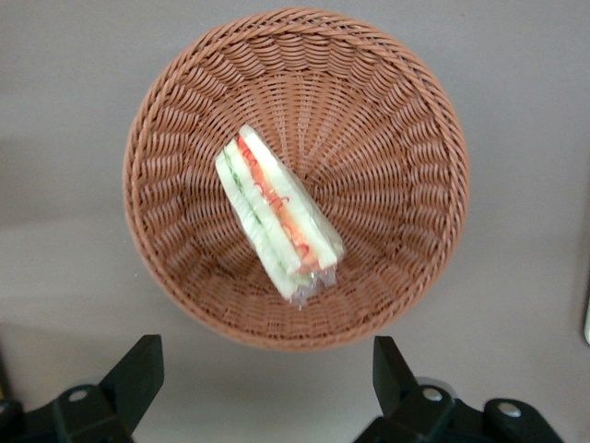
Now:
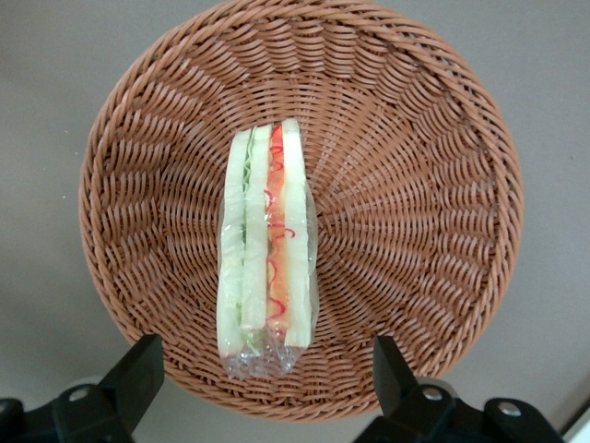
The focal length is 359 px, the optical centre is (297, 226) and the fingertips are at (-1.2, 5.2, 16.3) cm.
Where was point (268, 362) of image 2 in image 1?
[318, 285]
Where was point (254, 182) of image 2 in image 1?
[245, 182]
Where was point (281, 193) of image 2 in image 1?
[265, 177]
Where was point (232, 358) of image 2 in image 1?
[294, 295]
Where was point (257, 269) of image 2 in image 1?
[277, 234]
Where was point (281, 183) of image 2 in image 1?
[261, 171]
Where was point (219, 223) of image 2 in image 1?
[236, 217]
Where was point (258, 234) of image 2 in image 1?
[265, 213]
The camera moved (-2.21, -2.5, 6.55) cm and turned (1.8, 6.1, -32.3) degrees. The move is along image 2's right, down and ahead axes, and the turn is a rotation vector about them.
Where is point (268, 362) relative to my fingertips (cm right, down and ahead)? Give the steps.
Match in image 1: (318, 285)
Lens distortion: small
Corrected for the turn = (318, 285) rotated by (-1.8, -6.1, 32.3) degrees = (243, 288)
Parallax in y = 288 - 362 = -74 px
Pixels from centre = 288 - 226 = 62 px
Depth = (focal length × move down - pixels from centre × move ahead) / parallax = (359 × (-2.5) - 62 × 6.55) / (-74) = (-897.5 - 406.1) / (-74) = -1303.6 / (-74) = 17.6 cm
Right of the camera = (x - centre x) × depth / focal length = (268 - 297) × 17.6 / 359 = -1.4 cm
Down from the camera = (y - centre y) × depth / focal length = (362 - 226) × 17.6 / 359 = 6.7 cm
From the fingertips = (right, down, depth) - fingertips = (-1.4, 6.7, 17.6) - (-1.2, 5.2, 16.3) = (-0.2, 1.5, 1.3) cm
Between the fingers? maybe
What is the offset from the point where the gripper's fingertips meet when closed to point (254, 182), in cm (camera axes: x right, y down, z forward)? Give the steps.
Match in image 1: (245, 182)
Lens distortion: small
Corrected for the turn = (245, 182) rotated by (-1.8, -6.1, 32.3) degrees = (237, 160)
Parallax in y = 160 - 182 = -22 px
Pixels from centre = 160 - 226 = -66 px
Depth = (focal length × move down - pixels from centre × move ahead) / parallax = (359 × (-2.5) - (-66) × 6.55) / (-22) = (-897.5 - (-432.3)) / (-22) = -465.2 / (-22) = 21.1 cm
Right of the camera = (x - centre x) × depth / focal length = (254 - 297) × 21.1 / 359 = -2.5 cm
Down from the camera = (y - centre y) × depth / focal length = (182 - 226) × 21.1 / 359 = -2.6 cm
From the fingertips = (right, down, depth) - fingertips = (-2.5, -2.6, 21.1) - (-1.2, 5.2, 16.3) = (-1.3, -7.8, 4.8) cm
Between the fingers? no
